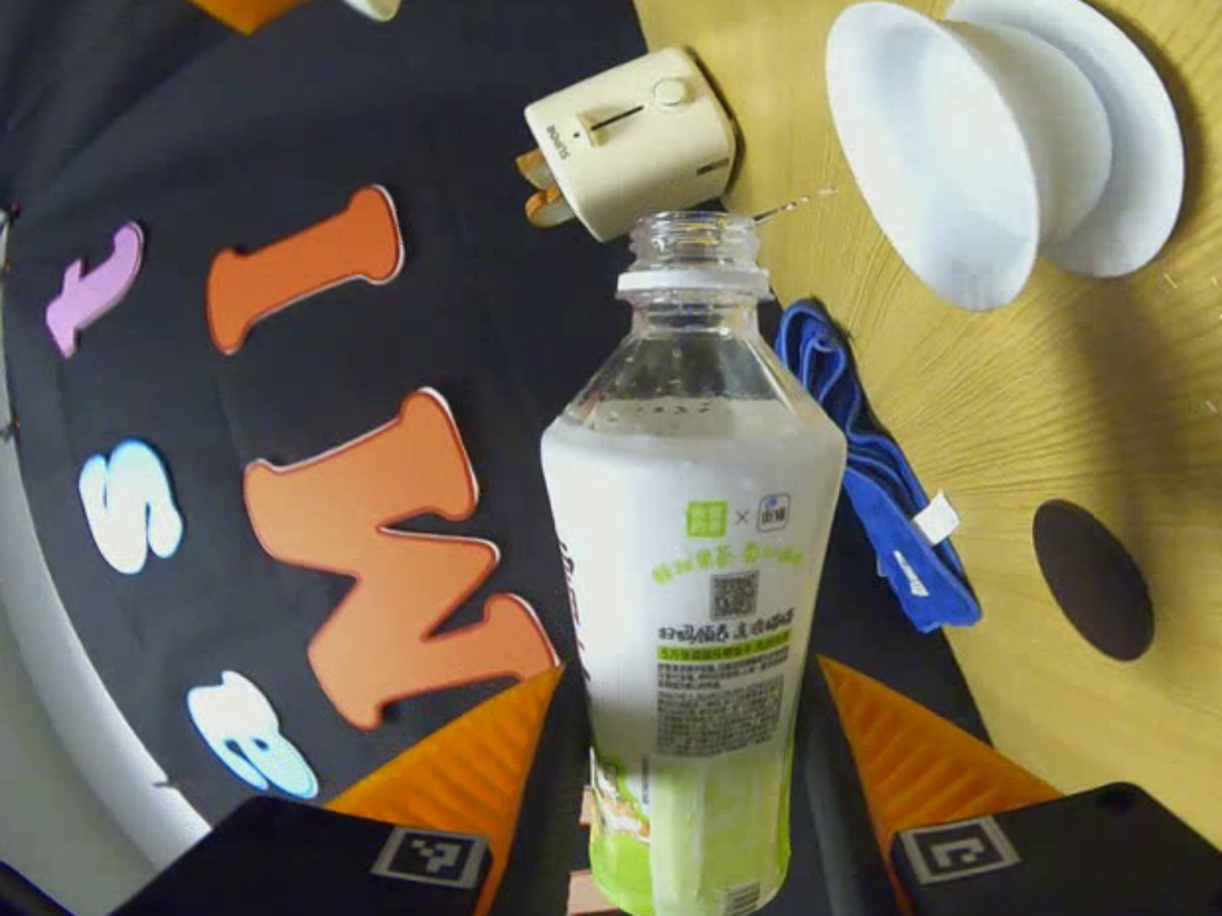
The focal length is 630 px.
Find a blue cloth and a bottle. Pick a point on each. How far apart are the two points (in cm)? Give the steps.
Blue cloth: pixel (881, 486), depth: about 49.0 cm
Bottle: pixel (695, 451), depth: about 9.5 cm
Gap in the image plane: about 17.6 cm
Depth gap = 49.0 - 9.5 = 39.5 cm
Total distance = sqrt(gap in the image plane^2 + depth gap^2) = sqrt(17.6^2 + 39.5^2) = 43.2 cm
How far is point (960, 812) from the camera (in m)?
0.07
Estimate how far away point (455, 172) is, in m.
0.65
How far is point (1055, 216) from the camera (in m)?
0.12
